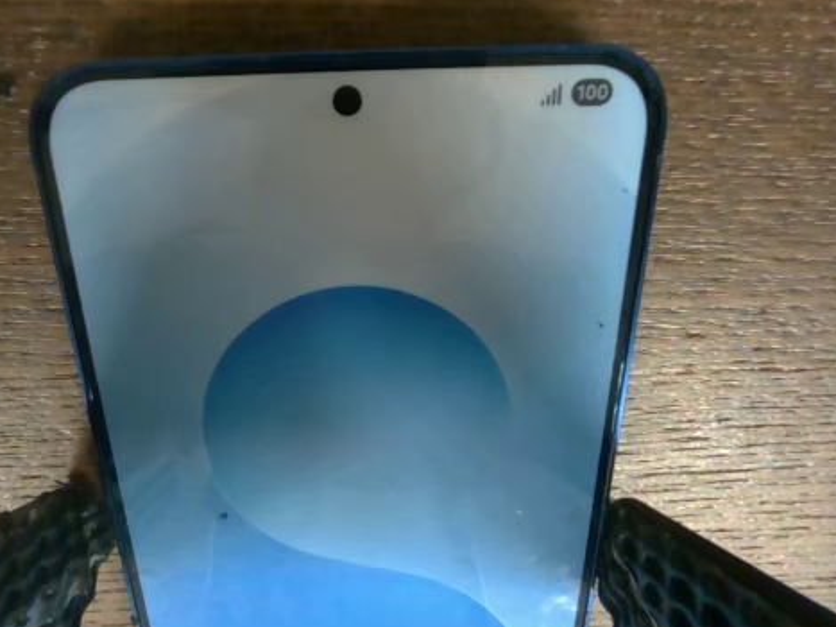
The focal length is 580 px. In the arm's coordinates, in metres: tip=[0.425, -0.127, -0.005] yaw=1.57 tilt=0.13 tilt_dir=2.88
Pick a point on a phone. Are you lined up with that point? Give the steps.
Phone: at (349, 221)
Where the gripper would land: (351, 524)
Offset right in the image ≈ -0.001 m
Offset up in the image ≈ 0.051 m
Image right, in the arm's axes = (cos(yaw), sin(yaw)) = (cos(1.57), sin(1.57)) = (0.001, 1.000)
Image up, in the arm's axes = (-sin(yaw), cos(yaw)) = (-1.000, 0.001)
Move = offset right * image right + offset up * image up = -0.001 * (0.001, 1.000) + 0.051 * (-1.000, 0.001) = (-0.051, -0.001) m
Target = tip + move = (0.425, -0.127) + (-0.051, -0.001) = (0.374, -0.128) m
Distance to move = sqrt((-0.051)^2 + (-0.001)^2) = 0.051 m
Lined up (within 0.02 m)? 0.051 >= 0.02, so no
